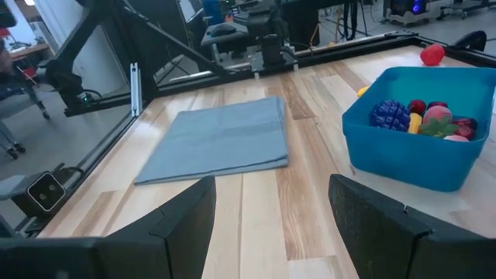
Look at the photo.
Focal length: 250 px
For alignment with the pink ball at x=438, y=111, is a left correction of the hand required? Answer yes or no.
no
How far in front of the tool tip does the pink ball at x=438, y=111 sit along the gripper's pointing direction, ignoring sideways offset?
21.7 cm
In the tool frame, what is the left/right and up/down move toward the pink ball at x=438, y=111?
right: 23.3 cm, down: 2.2 cm
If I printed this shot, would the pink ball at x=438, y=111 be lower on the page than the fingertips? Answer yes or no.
no
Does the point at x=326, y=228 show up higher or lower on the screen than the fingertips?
lower
